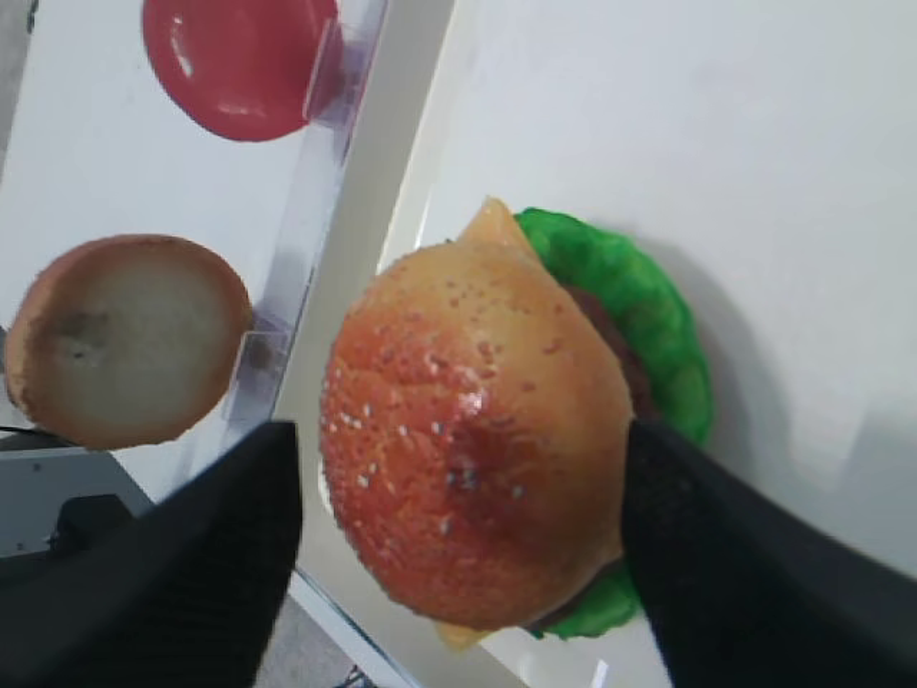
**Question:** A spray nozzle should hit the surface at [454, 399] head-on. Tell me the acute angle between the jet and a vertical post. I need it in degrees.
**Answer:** roughly 7°

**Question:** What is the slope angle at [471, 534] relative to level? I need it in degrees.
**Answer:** roughly 23°

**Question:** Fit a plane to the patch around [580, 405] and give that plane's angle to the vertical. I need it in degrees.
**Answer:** roughly 24°

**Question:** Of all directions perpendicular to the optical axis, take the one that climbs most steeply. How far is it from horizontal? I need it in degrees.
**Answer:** roughly 41°

